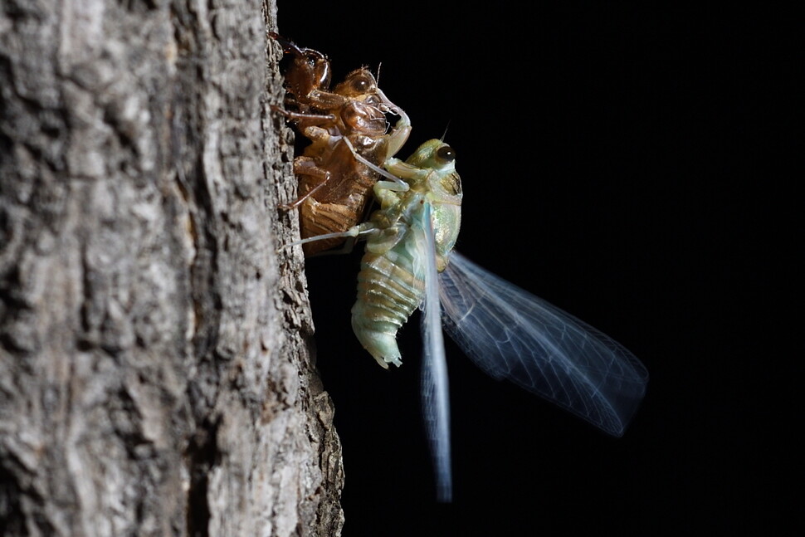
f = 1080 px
gripper aperture needed for the empty cicada shell at (333, 143), in meters? Just the number. Answer: 0.015
How far is the empty cicada shell at (333, 143) from me, looking through this camera, in meters? Just the number. Answer: 0.141
